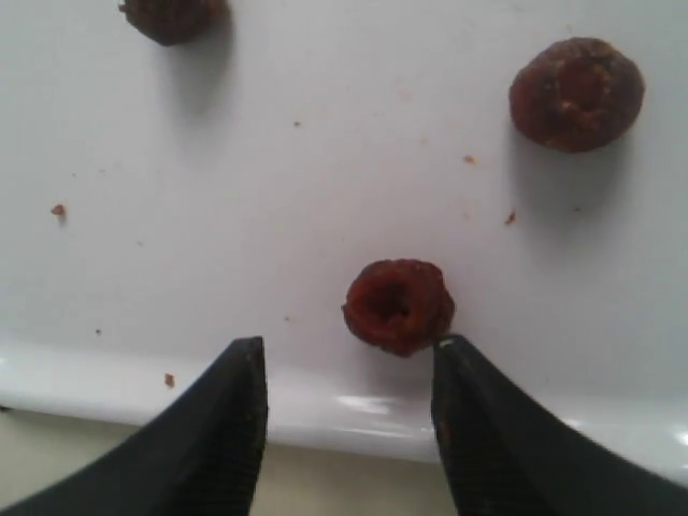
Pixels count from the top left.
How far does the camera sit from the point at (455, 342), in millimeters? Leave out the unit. 110
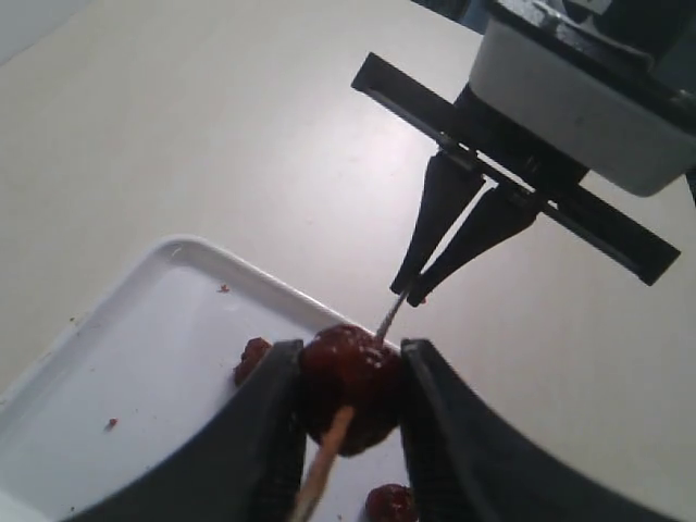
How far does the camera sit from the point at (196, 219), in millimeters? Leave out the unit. 391
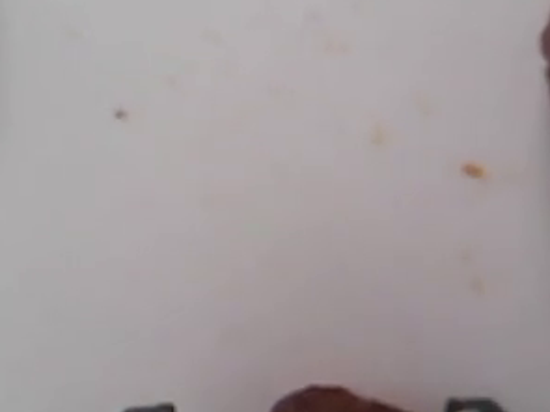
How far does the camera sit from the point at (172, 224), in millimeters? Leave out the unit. 132
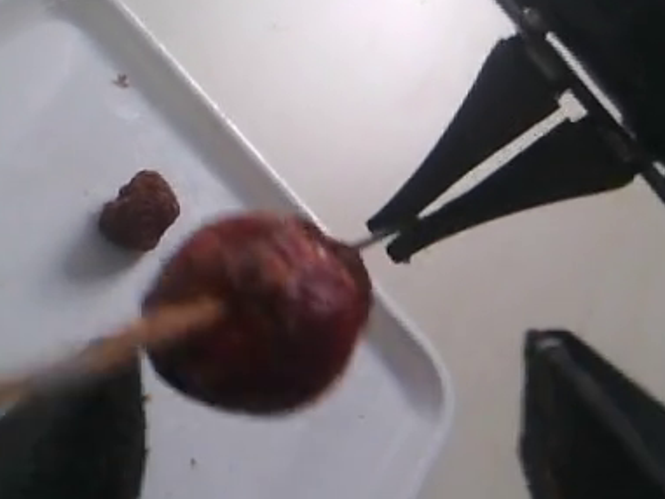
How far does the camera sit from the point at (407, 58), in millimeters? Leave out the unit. 471
